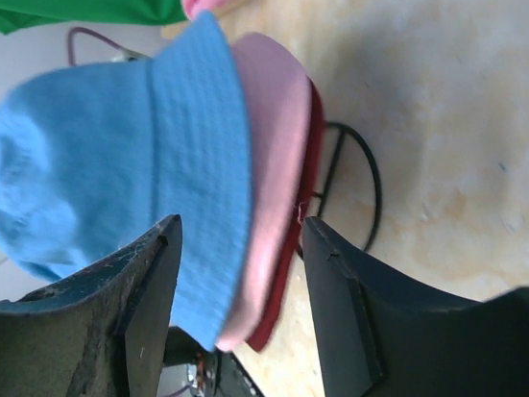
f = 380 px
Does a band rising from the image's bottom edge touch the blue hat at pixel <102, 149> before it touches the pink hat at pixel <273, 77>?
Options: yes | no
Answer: yes
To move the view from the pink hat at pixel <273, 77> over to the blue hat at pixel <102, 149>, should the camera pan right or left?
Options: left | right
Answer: left
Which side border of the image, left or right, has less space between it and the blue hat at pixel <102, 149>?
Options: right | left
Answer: left
